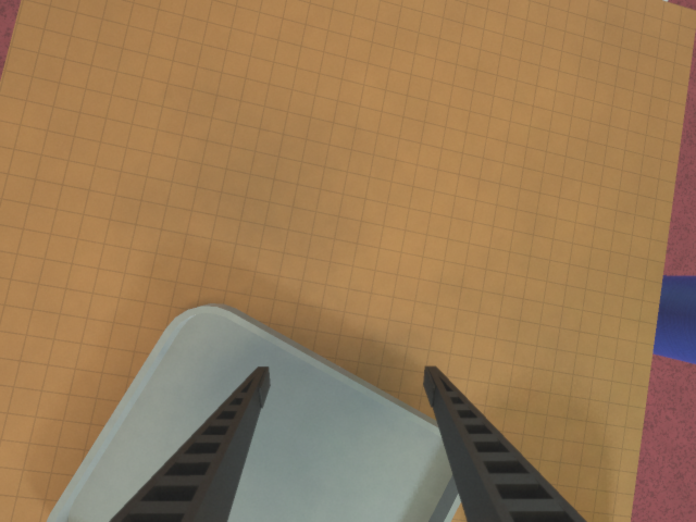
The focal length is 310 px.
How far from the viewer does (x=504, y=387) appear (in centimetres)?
25.4

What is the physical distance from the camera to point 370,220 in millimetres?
247

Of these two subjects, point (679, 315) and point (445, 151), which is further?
point (679, 315)

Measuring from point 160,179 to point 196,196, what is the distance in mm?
28

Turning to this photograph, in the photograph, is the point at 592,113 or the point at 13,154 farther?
the point at 592,113

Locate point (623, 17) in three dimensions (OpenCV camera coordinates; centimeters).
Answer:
(24.5, -21.6, 27.8)

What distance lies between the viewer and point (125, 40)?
0.233 metres

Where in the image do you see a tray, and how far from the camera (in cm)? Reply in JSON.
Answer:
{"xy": [295, 443], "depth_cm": 23.3}

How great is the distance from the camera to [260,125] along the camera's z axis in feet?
0.790

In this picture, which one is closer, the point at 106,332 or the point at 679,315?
the point at 106,332

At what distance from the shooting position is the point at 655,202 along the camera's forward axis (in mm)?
275

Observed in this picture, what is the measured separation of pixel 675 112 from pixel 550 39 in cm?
13.3

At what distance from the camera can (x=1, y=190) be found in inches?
8.67

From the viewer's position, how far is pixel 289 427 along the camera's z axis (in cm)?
23.2

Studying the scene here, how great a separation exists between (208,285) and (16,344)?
13.3 centimetres

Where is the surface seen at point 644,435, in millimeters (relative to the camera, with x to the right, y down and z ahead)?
(1044, 615, 1104)

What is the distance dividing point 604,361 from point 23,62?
1.657 feet

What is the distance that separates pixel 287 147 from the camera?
0.243 m
